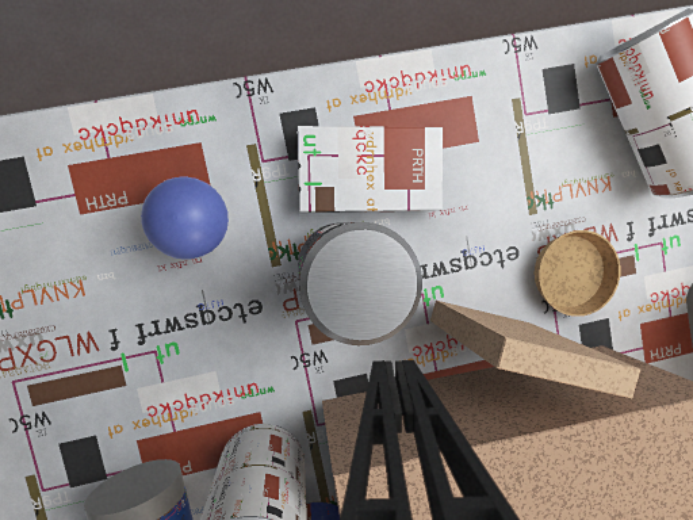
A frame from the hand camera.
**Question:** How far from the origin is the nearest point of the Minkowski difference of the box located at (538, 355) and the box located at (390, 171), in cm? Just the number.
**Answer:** 7.2

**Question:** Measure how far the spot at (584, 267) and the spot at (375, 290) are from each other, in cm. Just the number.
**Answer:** 23.2

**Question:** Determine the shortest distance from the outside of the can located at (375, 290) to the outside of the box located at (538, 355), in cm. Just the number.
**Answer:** 5.0

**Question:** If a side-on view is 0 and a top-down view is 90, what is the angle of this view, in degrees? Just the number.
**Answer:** 82

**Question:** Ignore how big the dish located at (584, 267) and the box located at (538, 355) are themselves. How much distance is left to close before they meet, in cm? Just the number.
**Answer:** 1.9

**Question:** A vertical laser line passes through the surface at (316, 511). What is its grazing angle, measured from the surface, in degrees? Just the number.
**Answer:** 0

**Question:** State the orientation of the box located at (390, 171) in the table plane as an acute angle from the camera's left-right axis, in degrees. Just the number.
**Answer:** 1

